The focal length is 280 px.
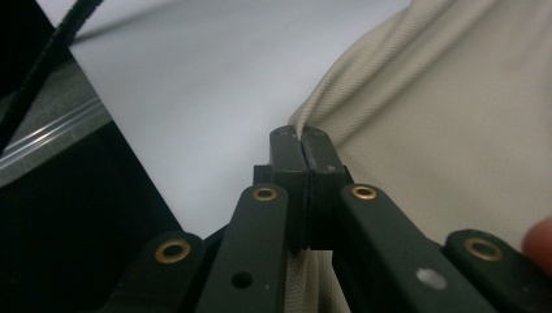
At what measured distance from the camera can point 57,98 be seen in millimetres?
1048

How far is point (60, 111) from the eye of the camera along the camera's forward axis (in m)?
1.011

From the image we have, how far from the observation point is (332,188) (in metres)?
0.083

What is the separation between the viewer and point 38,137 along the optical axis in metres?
0.957

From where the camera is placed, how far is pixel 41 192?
0.824 ft

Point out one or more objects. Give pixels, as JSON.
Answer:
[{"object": "cloth", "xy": [457, 118]}]

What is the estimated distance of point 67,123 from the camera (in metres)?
0.978

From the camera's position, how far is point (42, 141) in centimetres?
94.6
